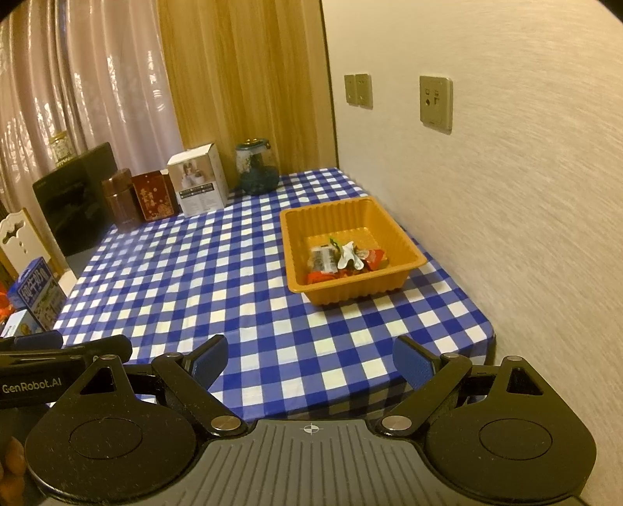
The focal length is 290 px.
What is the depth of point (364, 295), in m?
0.468
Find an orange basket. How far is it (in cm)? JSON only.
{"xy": [360, 220], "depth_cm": 63.8}
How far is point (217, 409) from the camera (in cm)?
6.3
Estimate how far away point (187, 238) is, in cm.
72.7
